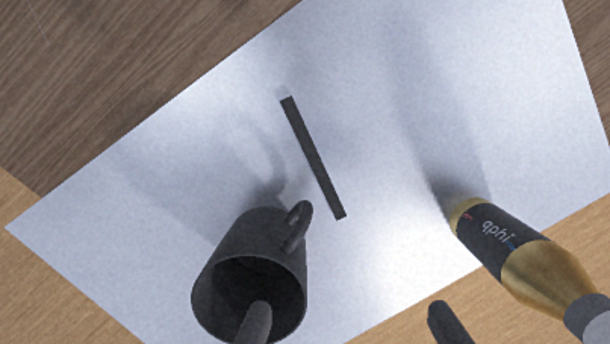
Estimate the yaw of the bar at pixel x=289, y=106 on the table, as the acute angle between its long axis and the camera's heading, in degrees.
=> 29
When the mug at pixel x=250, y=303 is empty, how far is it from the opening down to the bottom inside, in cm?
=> 8.5
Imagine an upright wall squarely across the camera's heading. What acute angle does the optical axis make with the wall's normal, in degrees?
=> 74
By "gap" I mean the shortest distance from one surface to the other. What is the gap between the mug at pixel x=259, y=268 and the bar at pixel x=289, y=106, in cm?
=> 2.2
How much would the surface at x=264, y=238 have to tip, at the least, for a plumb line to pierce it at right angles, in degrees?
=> 88
